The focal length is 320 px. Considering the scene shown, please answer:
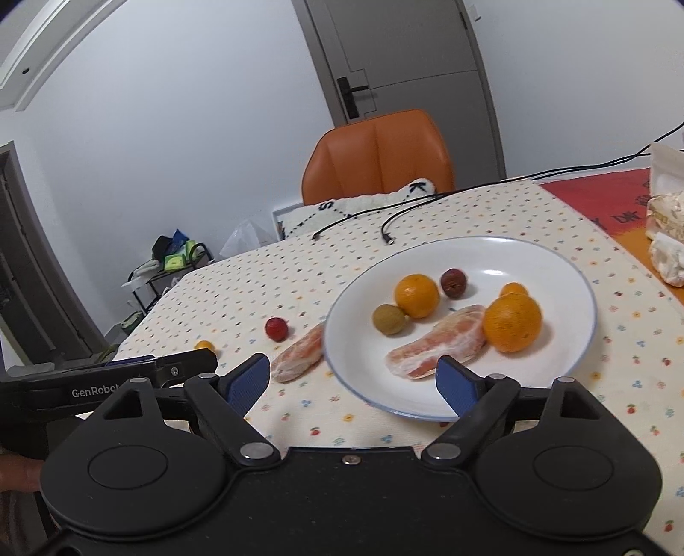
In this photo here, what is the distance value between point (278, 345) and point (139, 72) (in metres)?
2.11

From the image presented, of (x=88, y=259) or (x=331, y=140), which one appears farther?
(x=88, y=259)

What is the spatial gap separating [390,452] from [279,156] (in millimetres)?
1818

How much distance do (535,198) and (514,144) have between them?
127.0 centimetres

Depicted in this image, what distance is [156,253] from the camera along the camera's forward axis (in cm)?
178.8

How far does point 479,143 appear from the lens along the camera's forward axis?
1.59 meters

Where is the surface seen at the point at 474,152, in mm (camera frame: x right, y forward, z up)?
(695, 1614, 737)

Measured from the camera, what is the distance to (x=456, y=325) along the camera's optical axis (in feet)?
0.74

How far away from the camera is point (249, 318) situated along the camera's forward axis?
381 millimetres

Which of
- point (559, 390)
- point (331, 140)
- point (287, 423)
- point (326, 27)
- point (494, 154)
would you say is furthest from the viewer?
point (494, 154)

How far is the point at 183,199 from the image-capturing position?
1.77m

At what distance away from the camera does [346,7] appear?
122.5 cm

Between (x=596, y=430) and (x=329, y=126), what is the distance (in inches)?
69.89

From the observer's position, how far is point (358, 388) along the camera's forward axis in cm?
19.0

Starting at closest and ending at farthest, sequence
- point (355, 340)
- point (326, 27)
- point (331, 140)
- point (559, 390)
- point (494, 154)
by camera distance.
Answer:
point (559, 390)
point (355, 340)
point (331, 140)
point (326, 27)
point (494, 154)

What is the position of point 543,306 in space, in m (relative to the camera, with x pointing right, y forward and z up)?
(0.154, 0.224, -0.020)

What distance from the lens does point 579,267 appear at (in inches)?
10.42

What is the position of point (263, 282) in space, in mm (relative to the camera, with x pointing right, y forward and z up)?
(-130, 459, 0)

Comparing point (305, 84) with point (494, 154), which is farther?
point (494, 154)

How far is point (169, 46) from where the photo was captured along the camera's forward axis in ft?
4.17

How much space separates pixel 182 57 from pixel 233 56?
342 mm

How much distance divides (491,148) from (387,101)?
2.127ft

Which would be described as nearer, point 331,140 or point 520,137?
point 331,140
